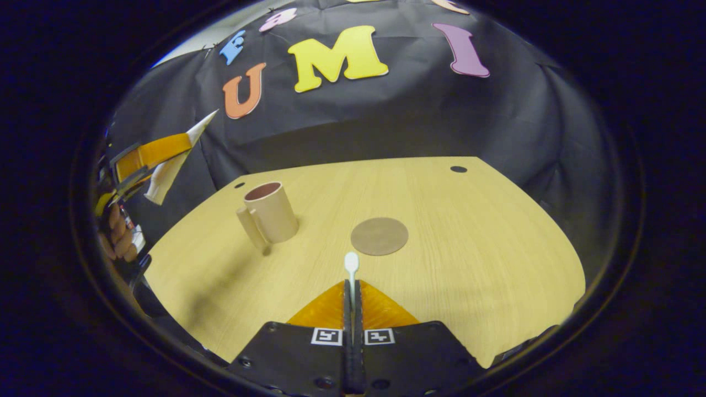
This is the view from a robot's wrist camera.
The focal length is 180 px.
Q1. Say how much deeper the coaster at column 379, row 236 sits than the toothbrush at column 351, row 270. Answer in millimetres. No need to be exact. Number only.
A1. 137

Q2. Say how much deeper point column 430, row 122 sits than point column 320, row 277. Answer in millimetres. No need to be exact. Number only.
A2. 282

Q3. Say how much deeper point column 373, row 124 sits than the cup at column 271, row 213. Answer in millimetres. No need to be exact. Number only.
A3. 288

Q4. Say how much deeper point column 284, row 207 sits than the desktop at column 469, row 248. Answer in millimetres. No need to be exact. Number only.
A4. 75

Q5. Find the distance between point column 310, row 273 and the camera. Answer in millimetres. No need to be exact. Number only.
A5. 229

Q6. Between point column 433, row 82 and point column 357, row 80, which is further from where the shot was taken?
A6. point column 357, row 80

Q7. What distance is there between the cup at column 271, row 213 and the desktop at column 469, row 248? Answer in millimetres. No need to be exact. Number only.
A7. 320

